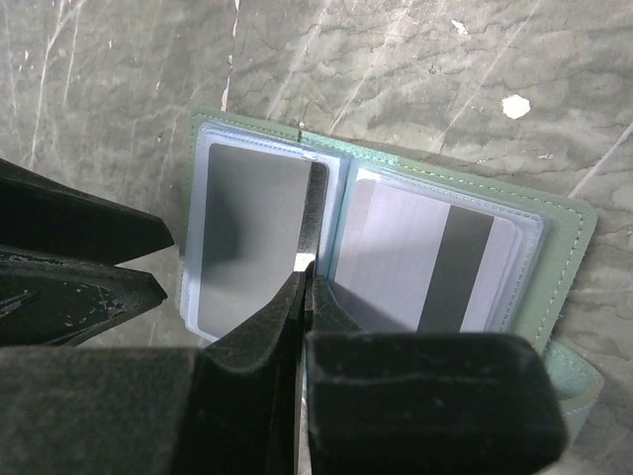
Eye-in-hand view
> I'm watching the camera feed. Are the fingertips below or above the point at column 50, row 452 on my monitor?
Above.
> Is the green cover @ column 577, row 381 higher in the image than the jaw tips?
No.
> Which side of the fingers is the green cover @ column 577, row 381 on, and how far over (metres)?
Right: 0.078 m.
